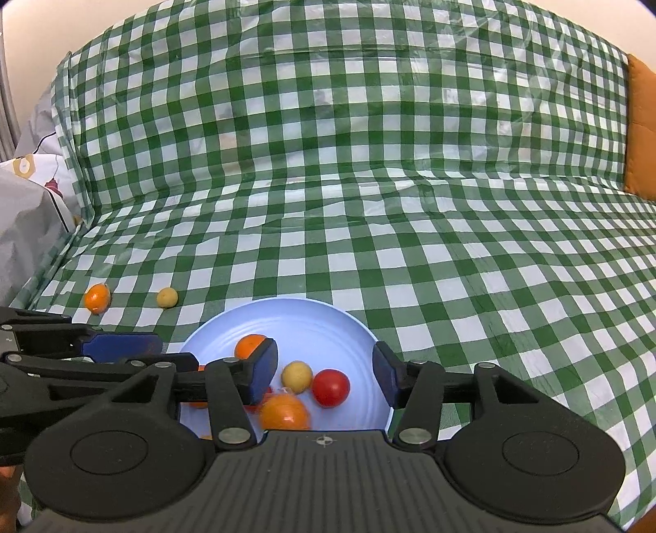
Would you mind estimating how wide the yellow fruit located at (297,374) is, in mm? about 26 millimetres
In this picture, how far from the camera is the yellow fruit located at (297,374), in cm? about 25 centimetres
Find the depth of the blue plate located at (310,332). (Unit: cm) about 30 centimetres
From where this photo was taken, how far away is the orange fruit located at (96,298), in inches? about 13 inches
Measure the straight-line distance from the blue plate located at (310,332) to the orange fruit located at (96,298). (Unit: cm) about 29 centimetres
